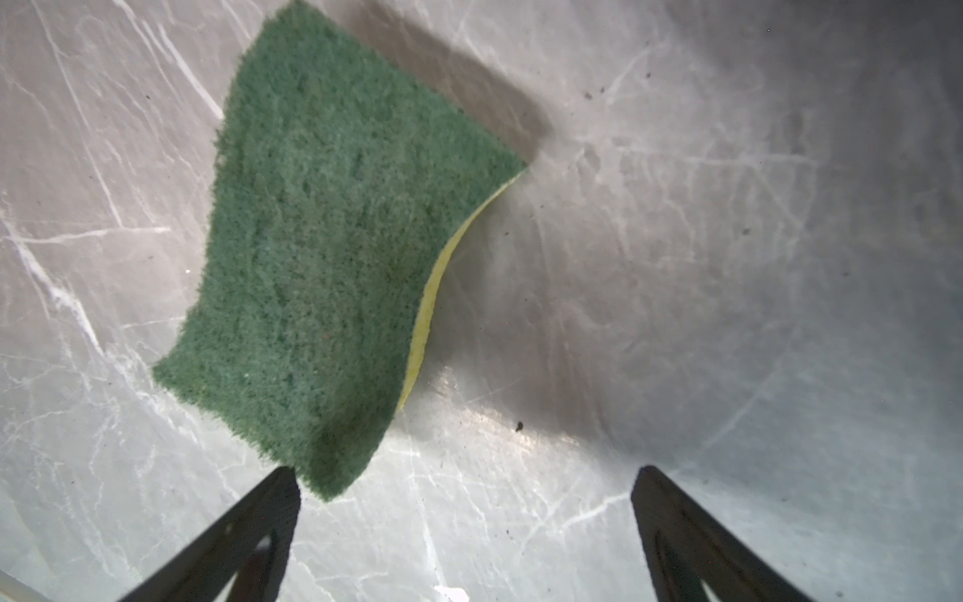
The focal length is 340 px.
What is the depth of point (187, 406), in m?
0.137
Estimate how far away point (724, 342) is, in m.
0.100
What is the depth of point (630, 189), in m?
0.097
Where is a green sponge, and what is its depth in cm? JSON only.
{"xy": [359, 172], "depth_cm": 8.4}
